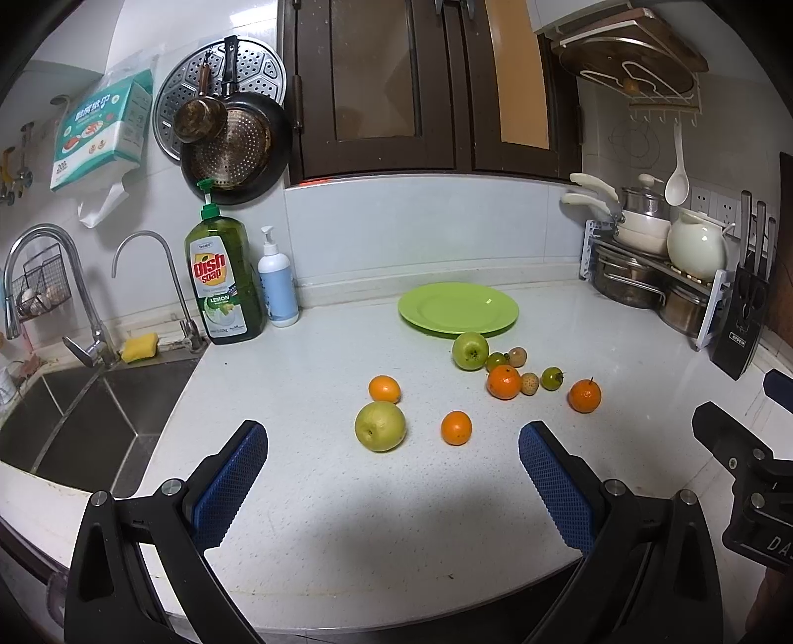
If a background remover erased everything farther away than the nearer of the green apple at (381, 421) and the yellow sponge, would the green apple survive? Yes
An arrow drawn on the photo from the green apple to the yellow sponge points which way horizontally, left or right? Left
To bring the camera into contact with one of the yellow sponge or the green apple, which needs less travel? The green apple
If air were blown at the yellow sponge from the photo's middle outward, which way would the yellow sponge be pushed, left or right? Left
